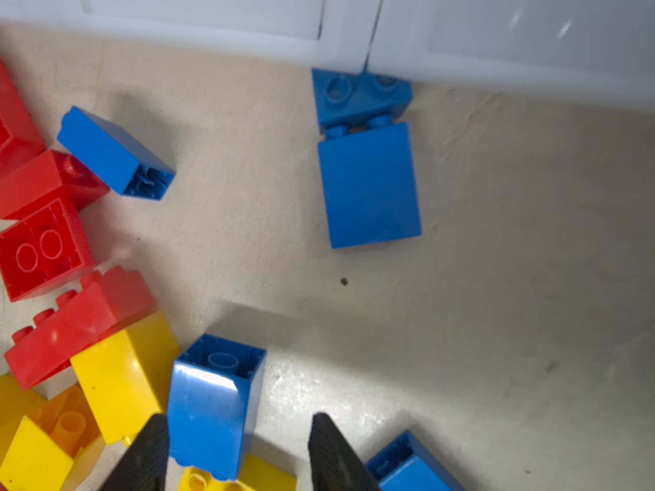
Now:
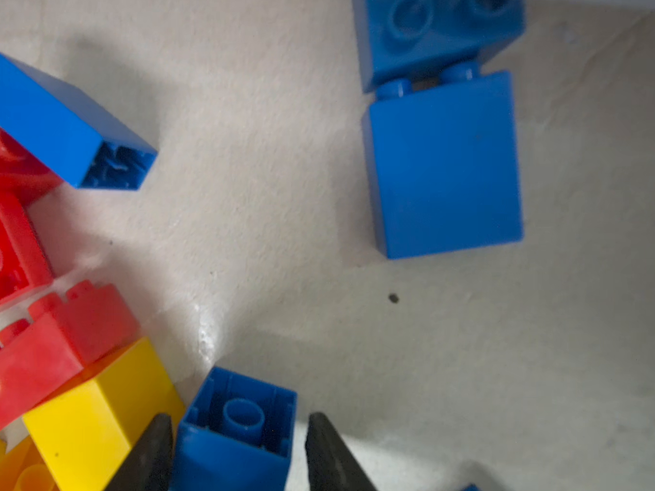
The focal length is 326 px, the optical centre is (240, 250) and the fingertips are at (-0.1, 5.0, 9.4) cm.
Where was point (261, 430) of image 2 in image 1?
[235, 368]
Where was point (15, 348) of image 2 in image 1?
[68, 308]
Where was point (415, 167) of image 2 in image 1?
[348, 184]
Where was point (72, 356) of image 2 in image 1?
[110, 312]
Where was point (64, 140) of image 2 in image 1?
[113, 163]
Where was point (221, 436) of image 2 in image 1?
[205, 368]
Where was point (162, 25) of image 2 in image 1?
[182, 86]
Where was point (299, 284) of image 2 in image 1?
[275, 271]
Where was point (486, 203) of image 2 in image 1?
[395, 209]
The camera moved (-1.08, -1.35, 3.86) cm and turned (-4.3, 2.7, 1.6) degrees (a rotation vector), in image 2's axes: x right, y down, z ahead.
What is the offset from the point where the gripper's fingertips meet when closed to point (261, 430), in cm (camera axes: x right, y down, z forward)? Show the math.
Same point in image 1: (235, 368)
Lens distortion: small
Corrected for the turn = (235, 368) rotated by (4.3, -2.7, -1.6) degrees = (223, 341)
Shift in y = 341 - 430 = -89 px
Pixels from centre = 341 - 250 = 91 px
Depth = (focal length * move down - pixels from centre * move ahead) / shift = (326 * (-1.35) - 91 * 3.86) / (-89) = (-440.1 - 351.26) / (-89) = -791.36 / (-89) = 8.9 cm
Right of the camera: about 0.6 cm
Down from the camera: about 4.6 cm
From the fingertips = (right, down, depth) - fingertips = (0.6, 4.6, 8.9) - (-0.1, 5.0, 9.4) = (0.7, -0.4, -0.5) cm
Between the fingers? yes
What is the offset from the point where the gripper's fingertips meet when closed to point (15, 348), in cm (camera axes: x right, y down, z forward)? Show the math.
Same point in image 1: (68, 308)
Lens distortion: small
Corrected for the turn = (68, 308) rotated by (4.3, -2.7, -1.6) degrees = (51, 289)
Shift in y = 289 - 348 = -59 px
Pixels from centre = 289 - 250 = 39 px
Depth = (focal length * move down - pixels from centre * move ahead) / shift = (326 * (-1.35) - 39 * 3.86) / (-59) = (-440.1 - 150.54) / (-59) = -590.64 / (-59) = 10.0 cm
Right of the camera: about -6.9 cm
Down from the camera: about 2.8 cm
From the fingertips = (right, down, depth) - fingertips = (-6.9, 2.8, 10.0) - (-0.1, 5.0, 9.4) = (-6.8, -2.2, 0.6) cm
Between the fingers? no
